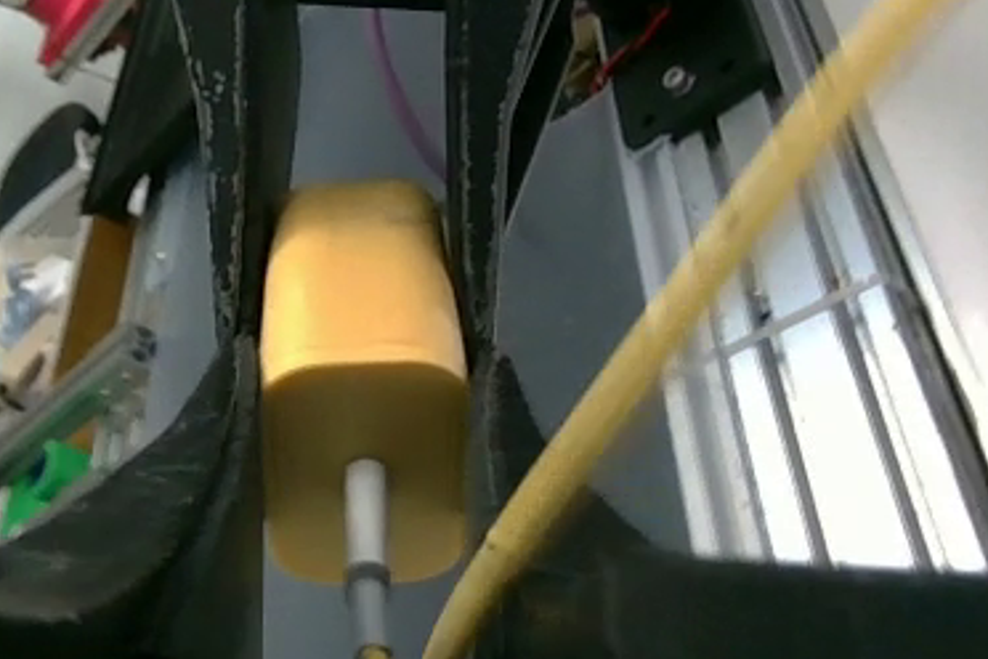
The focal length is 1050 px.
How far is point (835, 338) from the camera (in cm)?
34.1
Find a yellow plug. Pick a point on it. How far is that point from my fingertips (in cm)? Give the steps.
Where the fingertips would meet: at (374, 366), depth: about 14.9 cm
Yellow plug: at (365, 360), depth: about 12.6 cm
Ahead = object depth - fingertip depth = 12.6 - 14.9 = -2.3 cm
Right of the fingertips: about 0.0 cm
Down from the fingertips: about -0.4 cm
Straight-line distance = sqrt(ahead^2 + right^2 + down^2) = sqrt((-2.3)^2 + 0.0^2 + (-0.4)^2) = 2.3 cm
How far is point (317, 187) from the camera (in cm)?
15.7
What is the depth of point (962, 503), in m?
0.29
